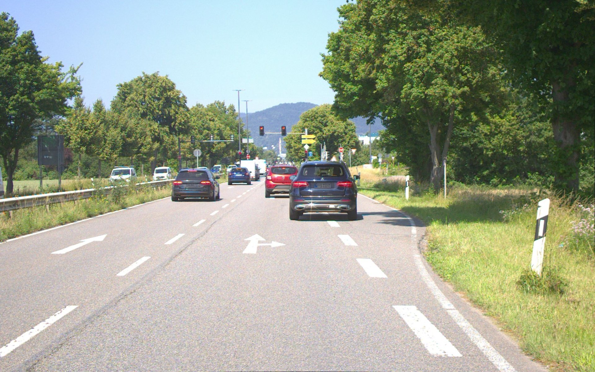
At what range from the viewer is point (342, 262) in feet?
55.9

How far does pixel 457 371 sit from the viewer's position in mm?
7971

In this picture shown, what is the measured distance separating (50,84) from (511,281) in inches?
2468

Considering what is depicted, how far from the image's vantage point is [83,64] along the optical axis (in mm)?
79203

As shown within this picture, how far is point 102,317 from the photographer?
10527 millimetres

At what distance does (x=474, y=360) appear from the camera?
8.30 metres

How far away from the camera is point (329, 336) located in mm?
9584

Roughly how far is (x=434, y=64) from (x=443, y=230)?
17548 millimetres

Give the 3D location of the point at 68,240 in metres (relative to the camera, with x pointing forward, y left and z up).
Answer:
(21.76, 4.65, -1.19)

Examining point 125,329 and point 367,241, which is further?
point 367,241

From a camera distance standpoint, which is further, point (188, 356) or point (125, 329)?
point (125, 329)

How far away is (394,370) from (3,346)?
3.37 meters

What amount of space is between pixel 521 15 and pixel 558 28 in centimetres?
89

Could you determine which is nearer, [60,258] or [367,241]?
[60,258]

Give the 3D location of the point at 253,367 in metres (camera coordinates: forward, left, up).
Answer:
(8.04, 0.32, -1.39)

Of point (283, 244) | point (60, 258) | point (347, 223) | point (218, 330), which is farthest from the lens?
point (347, 223)

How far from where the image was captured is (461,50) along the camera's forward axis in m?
41.4

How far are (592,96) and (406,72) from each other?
1863cm

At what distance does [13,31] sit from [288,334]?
66.3m

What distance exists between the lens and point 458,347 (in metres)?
8.92

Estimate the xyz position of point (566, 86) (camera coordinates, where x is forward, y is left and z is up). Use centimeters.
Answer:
(2592, -662, 232)

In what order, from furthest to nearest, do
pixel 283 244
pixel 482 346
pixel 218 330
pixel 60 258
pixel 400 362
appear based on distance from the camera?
pixel 283 244, pixel 60 258, pixel 218 330, pixel 482 346, pixel 400 362

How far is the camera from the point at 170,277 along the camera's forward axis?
1437 cm
